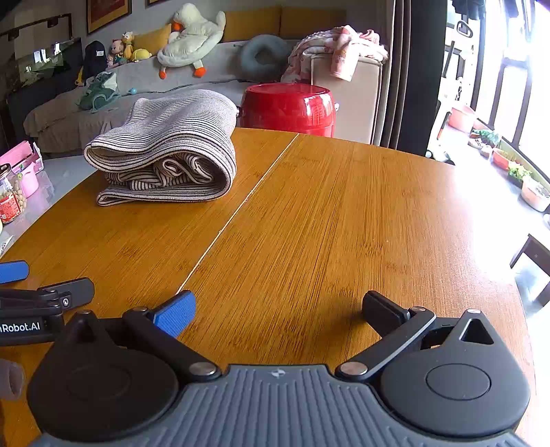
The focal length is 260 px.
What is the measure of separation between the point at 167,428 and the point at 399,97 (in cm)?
115.5

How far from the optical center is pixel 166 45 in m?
1.29

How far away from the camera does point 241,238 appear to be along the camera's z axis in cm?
20.1

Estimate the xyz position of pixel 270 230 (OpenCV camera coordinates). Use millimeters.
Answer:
(-6, -2, 208)

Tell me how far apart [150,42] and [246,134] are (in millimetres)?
1907

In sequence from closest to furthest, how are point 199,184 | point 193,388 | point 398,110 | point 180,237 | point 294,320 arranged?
point 193,388
point 294,320
point 180,237
point 199,184
point 398,110

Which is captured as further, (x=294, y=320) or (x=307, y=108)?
(x=307, y=108)

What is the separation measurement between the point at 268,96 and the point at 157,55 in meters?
1.44

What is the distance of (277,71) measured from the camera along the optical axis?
1.20 m

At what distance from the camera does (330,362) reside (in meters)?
0.12

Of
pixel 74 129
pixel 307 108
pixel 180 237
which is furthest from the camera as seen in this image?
pixel 74 129

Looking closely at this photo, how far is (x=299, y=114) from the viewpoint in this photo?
0.56m

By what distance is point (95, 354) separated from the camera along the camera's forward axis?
2.06 inches

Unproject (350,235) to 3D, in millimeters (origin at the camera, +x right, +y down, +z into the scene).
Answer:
(59, 1, 203)

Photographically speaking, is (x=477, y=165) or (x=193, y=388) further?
(x=477, y=165)

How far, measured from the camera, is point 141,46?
4.641 feet

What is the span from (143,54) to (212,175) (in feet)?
6.54

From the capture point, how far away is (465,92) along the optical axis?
2557 mm

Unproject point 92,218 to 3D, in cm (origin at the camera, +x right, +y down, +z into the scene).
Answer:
(-20.1, -1.6, 22.4)

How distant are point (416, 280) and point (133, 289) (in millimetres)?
204

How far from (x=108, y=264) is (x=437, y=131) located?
1878mm

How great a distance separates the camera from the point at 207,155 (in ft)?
0.67
